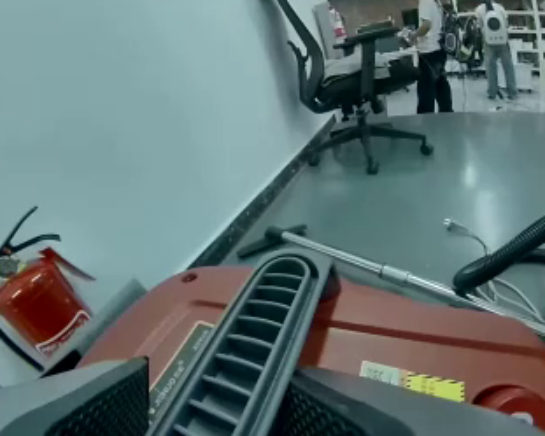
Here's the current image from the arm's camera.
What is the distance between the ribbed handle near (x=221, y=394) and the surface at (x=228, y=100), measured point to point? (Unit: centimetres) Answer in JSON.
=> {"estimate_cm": 101.9}
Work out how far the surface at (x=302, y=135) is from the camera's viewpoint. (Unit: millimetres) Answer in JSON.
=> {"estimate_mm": 1621}
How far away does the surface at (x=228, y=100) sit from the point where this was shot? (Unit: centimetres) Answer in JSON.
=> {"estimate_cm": 95.3}
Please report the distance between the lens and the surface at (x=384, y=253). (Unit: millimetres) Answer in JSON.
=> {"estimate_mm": 819}
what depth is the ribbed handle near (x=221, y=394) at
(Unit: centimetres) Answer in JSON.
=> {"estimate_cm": 8.2}
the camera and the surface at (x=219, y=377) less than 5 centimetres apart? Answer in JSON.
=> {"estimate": false}
